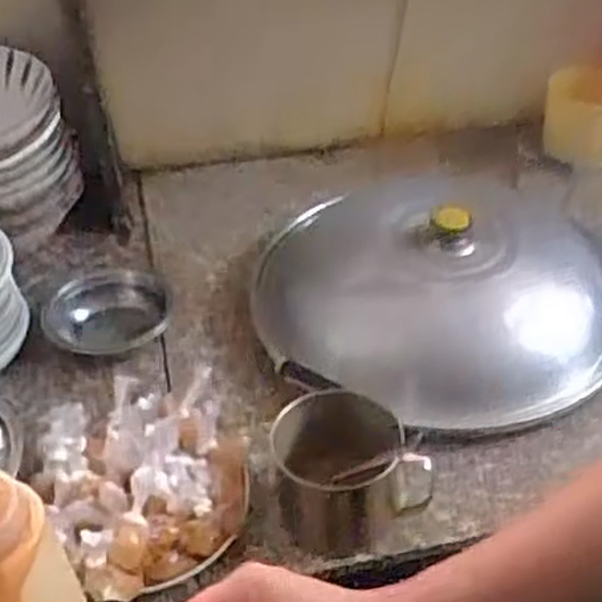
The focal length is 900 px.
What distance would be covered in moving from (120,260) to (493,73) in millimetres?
727

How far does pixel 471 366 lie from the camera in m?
0.843

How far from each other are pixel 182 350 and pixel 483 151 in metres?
0.597

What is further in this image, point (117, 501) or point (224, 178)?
point (224, 178)

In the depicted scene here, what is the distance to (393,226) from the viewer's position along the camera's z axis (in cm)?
92.1

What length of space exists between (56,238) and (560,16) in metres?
0.877

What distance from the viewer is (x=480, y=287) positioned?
0.855 meters

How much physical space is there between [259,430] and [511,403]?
24.1 centimetres

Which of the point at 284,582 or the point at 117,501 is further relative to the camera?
the point at 117,501

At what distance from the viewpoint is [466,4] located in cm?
132.7

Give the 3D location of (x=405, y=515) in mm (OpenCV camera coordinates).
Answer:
(87, 180, 742)

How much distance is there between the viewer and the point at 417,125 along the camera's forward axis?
1.411 meters

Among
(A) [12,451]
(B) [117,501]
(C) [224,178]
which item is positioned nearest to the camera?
(B) [117,501]

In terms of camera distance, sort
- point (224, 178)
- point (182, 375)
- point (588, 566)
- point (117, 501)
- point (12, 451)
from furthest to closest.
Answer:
1. point (224, 178)
2. point (182, 375)
3. point (12, 451)
4. point (117, 501)
5. point (588, 566)

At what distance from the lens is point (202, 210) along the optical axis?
106.7cm

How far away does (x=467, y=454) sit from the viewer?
81.2cm

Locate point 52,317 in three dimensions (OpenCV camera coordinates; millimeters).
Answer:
(-246, 19, 935)

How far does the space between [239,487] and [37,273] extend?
41.0 centimetres

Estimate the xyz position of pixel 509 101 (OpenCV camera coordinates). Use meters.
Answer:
(0.354, -0.336, 1.535)

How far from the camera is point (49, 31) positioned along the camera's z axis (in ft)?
3.870

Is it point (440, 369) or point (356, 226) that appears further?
point (356, 226)

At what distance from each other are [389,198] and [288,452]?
327mm

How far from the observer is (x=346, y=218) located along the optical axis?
936 millimetres
